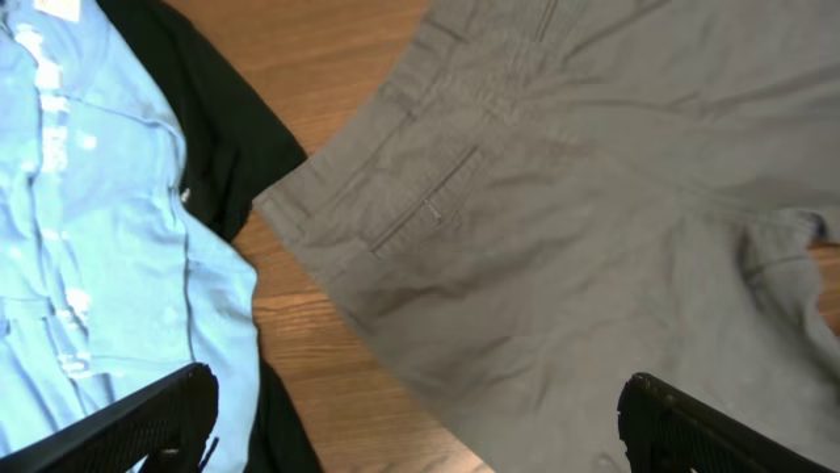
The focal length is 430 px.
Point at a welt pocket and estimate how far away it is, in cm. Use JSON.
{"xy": [433, 210], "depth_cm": 38.1}
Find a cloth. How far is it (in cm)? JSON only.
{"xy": [555, 214], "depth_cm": 37.3}
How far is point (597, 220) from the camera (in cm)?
37.0
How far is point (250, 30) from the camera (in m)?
0.40
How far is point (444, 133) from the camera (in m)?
0.38
